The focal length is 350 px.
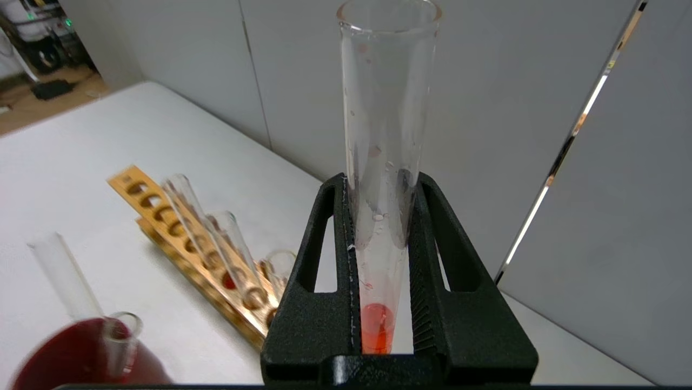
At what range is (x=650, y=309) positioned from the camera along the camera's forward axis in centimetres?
28.4

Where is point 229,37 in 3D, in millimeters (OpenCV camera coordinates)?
(-164, -223, 481)

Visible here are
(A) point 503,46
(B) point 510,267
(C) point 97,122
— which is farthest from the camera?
(C) point 97,122

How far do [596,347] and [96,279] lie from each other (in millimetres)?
549

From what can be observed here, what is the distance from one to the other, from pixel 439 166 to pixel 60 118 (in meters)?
0.720

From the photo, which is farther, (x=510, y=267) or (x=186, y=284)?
(x=186, y=284)

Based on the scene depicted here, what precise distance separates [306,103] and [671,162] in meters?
0.359

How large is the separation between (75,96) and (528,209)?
9.379ft

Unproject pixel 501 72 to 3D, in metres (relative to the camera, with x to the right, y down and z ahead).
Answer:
(0.113, -0.093, 0.258)

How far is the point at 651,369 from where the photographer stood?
1.039ft

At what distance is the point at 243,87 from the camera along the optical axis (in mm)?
536

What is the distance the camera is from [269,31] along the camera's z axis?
0.419 meters

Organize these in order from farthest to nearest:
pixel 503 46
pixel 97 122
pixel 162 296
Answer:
pixel 97 122
pixel 162 296
pixel 503 46

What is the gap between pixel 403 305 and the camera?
39.0 cm

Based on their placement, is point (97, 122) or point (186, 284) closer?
point (186, 284)

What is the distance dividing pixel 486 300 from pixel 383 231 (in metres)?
0.058

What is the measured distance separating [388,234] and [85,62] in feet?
10.426

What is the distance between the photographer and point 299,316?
0.370 feet

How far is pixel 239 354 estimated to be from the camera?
0.348 metres

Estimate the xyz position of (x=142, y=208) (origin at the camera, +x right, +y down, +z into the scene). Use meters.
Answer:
(-0.218, 0.009, 0.370)

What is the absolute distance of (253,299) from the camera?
297mm

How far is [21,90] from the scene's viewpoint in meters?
2.317

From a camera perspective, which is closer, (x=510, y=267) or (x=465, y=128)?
(x=465, y=128)
